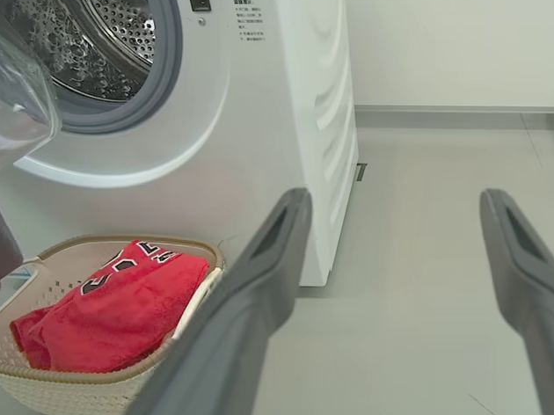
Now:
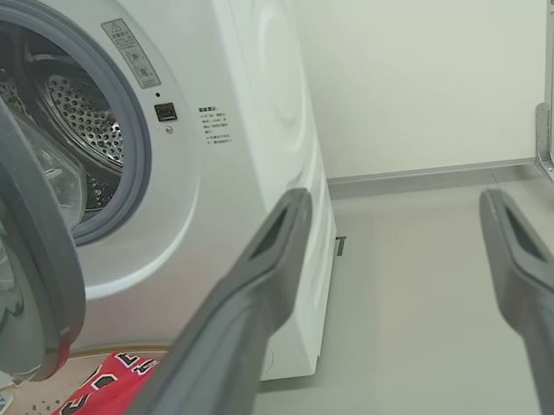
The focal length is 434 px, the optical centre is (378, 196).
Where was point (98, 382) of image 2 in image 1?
[118, 265]
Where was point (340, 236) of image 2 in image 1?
[361, 163]
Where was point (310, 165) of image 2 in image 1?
[340, 85]
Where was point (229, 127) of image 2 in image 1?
[264, 25]
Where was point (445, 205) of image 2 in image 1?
[469, 146]
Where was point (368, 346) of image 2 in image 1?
[377, 269]
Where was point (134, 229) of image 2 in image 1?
[160, 124]
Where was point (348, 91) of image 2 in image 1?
[385, 14]
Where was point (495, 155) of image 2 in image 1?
[529, 100]
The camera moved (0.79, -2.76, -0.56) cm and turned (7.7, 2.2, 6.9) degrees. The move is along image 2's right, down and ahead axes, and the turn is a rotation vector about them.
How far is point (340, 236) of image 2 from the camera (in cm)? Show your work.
In image 1: (361, 163)
Lens distortion: small
Corrected for the turn = (361, 163) rotated by (-7.7, -2.2, -6.9) degrees = (344, 225)
Disparity in y = 225 − 236 = -11 px
Pixels from centre = 225 − 196 = 29 px
Depth = (focal length × move down − pixels from centre × move ahead) / disparity = (434 × (-2.76) − 29 × (-0.56)) / (-11) = (-1197.84 − (-16.24)) / (-11) = -1181.6 / (-11) = 107.4 cm
